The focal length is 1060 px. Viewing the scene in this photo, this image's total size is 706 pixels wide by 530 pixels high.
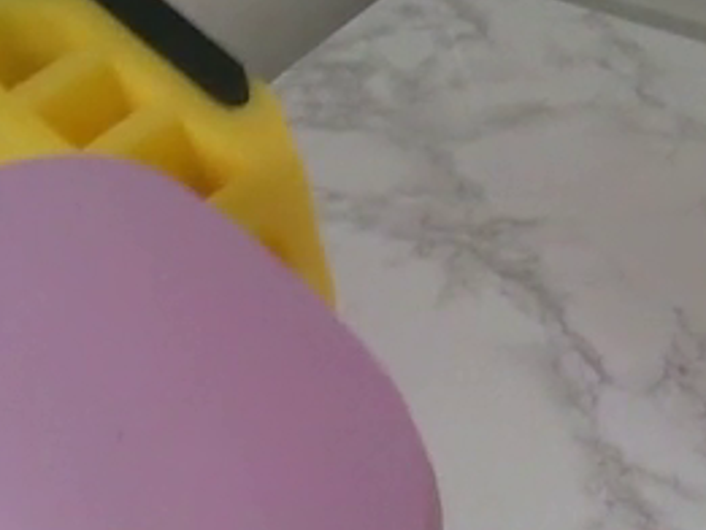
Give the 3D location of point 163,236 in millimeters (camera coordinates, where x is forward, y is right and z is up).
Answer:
(88, -15, 2)

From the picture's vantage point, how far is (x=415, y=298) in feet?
1.948

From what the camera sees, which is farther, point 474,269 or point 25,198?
point 474,269

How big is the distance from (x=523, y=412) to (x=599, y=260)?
104mm

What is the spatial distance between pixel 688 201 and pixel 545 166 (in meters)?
0.096

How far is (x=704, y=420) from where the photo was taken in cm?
46.9

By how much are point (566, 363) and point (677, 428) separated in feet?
0.230

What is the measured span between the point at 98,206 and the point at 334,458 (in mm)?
28

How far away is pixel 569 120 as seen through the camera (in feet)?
2.162

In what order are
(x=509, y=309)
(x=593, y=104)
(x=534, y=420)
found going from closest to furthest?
(x=534, y=420), (x=509, y=309), (x=593, y=104)

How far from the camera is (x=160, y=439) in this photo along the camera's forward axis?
0.077m

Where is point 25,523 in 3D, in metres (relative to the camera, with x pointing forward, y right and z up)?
(0.075, -0.023, -0.018)

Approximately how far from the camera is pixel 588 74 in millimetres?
684

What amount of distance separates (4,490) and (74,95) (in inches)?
2.24

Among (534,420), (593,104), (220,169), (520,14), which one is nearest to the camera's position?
(220,169)

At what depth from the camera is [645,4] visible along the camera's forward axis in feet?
2.375

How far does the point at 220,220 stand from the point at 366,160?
61.6cm

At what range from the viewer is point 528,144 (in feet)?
2.150

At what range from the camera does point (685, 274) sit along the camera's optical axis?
1.760 ft

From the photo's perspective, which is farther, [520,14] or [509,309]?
[520,14]

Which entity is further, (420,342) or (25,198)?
(420,342)

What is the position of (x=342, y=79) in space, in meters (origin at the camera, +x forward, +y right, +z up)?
(0.782, -0.006, 0.131)

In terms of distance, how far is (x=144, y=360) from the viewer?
0.266 feet
